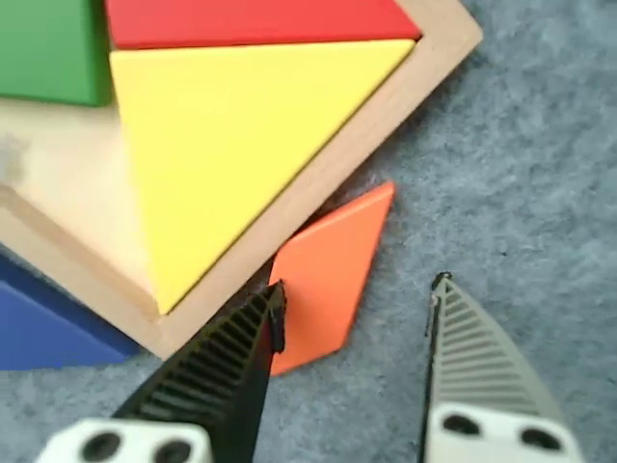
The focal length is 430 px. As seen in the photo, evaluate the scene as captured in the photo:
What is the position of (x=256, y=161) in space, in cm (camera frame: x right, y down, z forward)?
(-1.2, -1.7, 10.6)

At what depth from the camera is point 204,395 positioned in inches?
3.35

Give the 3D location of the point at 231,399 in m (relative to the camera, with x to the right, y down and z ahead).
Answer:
(-0.015, 0.032, 0.084)

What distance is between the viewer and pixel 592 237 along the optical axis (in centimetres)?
11.9

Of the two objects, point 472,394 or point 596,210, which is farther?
point 596,210

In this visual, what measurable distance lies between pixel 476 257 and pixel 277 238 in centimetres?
5.6

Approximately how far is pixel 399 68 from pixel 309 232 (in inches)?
1.76

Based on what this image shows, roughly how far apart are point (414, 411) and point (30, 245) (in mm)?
125

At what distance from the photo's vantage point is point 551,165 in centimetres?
11.2

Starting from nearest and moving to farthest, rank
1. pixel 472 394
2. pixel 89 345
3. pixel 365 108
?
pixel 472 394, pixel 365 108, pixel 89 345

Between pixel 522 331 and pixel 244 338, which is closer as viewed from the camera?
pixel 244 338

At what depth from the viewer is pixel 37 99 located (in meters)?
0.103

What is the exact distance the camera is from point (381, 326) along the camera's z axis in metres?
0.132

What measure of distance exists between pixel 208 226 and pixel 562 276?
0.099m

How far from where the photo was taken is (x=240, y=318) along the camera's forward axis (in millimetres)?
109

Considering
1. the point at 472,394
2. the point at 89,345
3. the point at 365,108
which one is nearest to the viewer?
the point at 472,394

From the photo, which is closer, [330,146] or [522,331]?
[330,146]

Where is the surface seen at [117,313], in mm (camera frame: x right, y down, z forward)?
(-55, 24, 125)

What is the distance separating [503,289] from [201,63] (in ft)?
0.331

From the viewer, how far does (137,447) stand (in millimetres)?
70

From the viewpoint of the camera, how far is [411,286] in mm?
127

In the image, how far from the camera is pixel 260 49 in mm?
98
